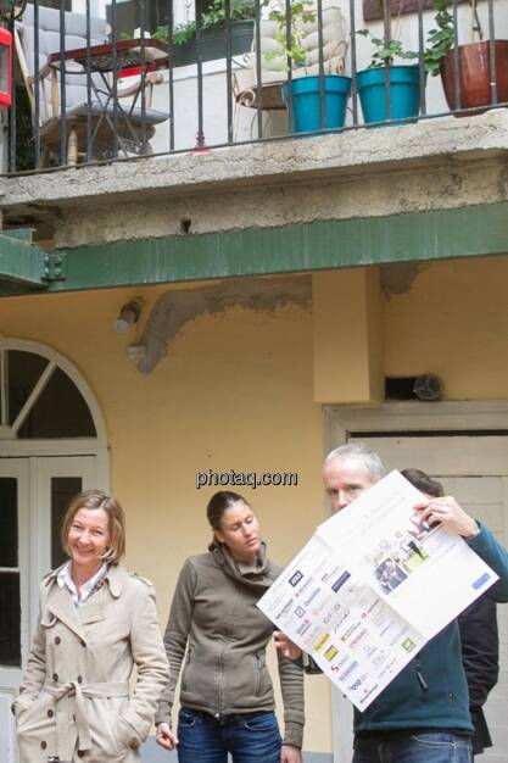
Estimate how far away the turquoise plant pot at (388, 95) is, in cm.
516.8
